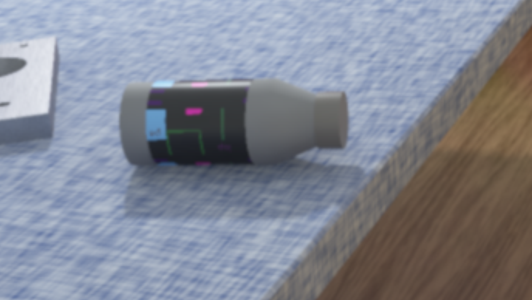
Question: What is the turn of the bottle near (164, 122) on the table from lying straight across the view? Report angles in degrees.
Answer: 12

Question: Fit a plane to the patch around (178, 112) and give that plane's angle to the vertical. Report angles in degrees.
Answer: 36

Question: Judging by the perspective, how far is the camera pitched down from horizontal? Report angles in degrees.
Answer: 22

